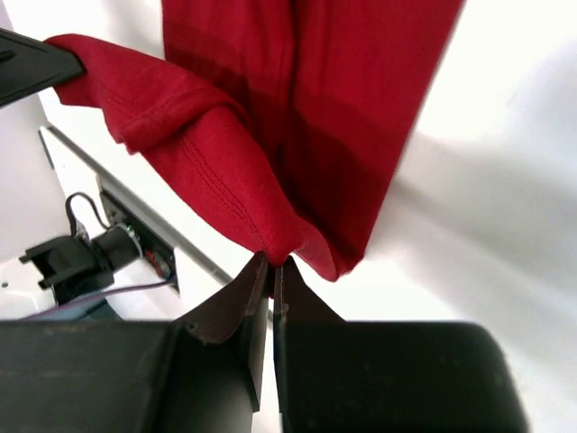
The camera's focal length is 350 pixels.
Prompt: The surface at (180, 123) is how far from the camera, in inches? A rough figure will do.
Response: about 7 in

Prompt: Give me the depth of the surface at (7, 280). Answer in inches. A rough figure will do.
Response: about 18 in

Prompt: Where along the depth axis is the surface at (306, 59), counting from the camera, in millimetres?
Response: about 202 mm

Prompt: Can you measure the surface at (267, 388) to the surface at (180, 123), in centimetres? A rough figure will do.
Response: about 45 cm

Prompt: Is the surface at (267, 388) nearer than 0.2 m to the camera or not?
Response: no

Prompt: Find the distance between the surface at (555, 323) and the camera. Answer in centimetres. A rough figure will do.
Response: about 19 cm

